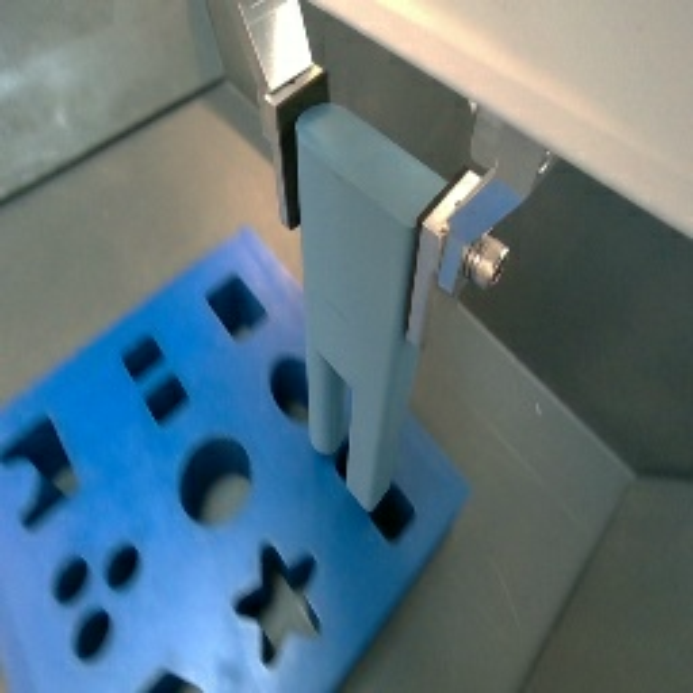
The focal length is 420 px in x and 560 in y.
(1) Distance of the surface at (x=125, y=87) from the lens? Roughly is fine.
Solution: Approximately 48 cm.
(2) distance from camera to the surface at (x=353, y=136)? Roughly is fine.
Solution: Approximately 13 cm.
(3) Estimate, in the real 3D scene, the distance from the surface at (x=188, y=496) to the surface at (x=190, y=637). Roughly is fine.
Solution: Approximately 7 cm.
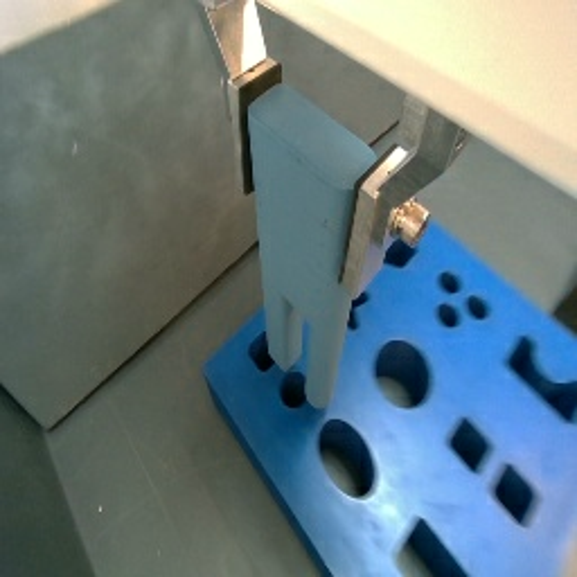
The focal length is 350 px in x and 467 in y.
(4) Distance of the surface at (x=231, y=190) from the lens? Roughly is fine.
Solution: Approximately 36 cm.
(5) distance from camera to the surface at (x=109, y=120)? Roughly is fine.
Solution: Approximately 28 cm.
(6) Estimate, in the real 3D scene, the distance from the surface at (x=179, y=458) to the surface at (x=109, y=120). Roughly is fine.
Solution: Approximately 21 cm.
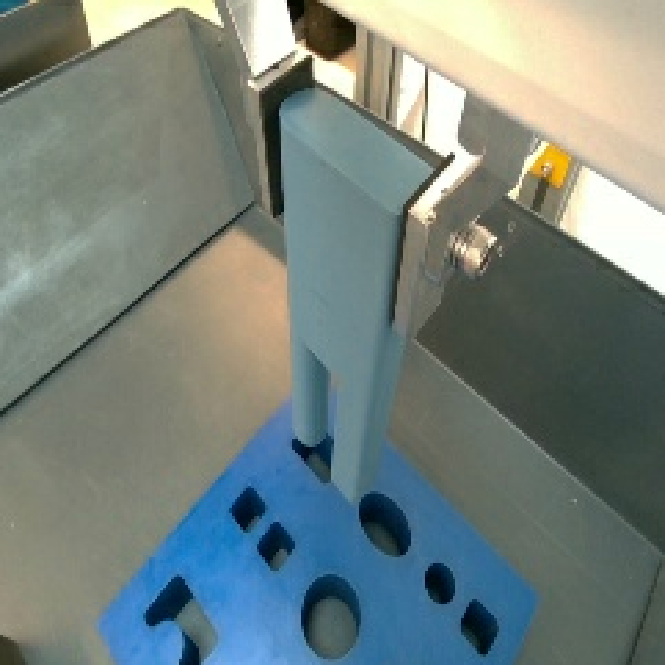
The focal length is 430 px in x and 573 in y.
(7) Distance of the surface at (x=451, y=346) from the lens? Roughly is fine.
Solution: Approximately 46 cm.
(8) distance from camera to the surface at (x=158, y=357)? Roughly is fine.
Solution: Approximately 48 cm.
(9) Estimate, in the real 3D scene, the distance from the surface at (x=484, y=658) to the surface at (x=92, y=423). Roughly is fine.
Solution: Approximately 39 cm.
